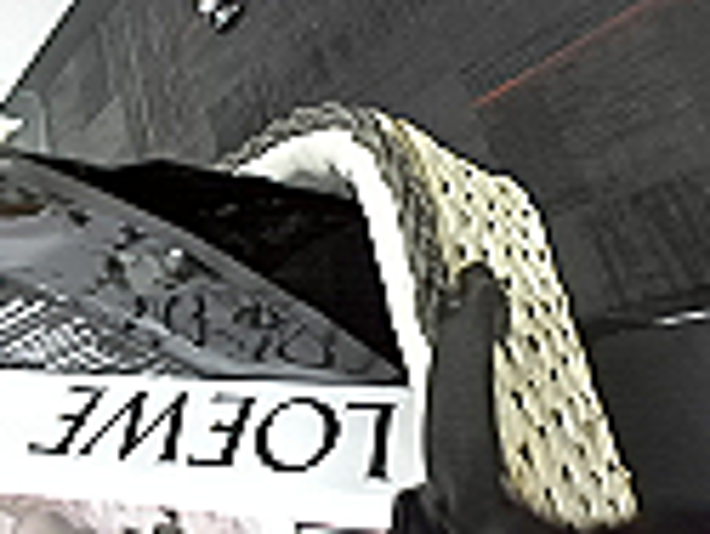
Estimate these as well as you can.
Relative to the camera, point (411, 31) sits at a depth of 37.1 in.
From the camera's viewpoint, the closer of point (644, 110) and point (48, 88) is point (644, 110).
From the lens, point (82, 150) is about 66.9 in away.
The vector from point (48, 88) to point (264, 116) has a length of 47.9 in.
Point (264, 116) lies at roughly 46.2 in from the camera.
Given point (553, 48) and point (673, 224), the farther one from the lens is point (553, 48).
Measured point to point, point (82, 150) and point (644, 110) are 66.1 in apart.
